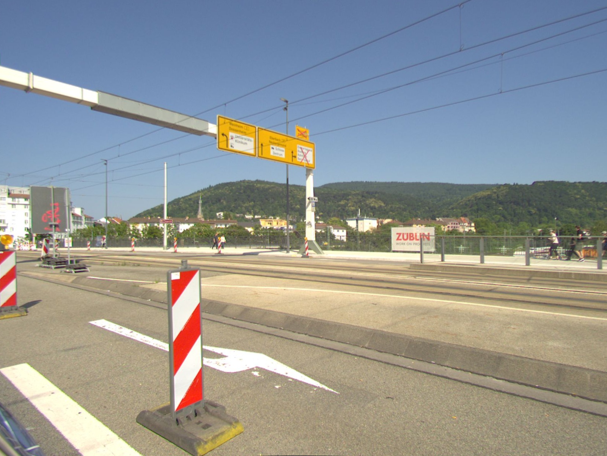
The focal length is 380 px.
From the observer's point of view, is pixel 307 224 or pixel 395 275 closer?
pixel 395 275

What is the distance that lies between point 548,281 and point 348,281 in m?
5.33

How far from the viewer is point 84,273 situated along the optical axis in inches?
531

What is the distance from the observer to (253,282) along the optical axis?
997cm

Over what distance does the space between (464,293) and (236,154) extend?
716 inches

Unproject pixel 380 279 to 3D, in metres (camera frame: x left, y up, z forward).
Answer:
(-2.08, -1.35, 10.19)

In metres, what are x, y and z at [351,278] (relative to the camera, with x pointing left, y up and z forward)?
(-1.35, -1.37, 10.59)

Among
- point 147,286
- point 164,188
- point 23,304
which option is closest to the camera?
point 23,304

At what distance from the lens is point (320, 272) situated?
1223 cm

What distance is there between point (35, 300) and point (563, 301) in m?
11.0

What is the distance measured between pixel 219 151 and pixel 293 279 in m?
13.8

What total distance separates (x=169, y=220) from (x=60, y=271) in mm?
28766

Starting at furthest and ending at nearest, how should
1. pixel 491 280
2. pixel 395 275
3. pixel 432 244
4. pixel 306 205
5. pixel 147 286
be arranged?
pixel 306 205
pixel 432 244
pixel 395 275
pixel 491 280
pixel 147 286

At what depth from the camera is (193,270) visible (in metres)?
13.4

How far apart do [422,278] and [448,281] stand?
772 millimetres

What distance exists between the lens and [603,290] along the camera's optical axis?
820cm

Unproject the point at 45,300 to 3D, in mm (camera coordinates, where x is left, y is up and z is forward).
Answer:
(5865, -1591, 8580)

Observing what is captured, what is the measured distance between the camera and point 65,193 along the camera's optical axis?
17.1m

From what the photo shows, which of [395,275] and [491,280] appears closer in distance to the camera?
[491,280]

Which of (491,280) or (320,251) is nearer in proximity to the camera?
(491,280)

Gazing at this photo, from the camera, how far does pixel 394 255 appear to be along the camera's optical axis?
27.3 m

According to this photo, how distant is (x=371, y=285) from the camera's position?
31.1 ft

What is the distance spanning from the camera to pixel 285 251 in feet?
120
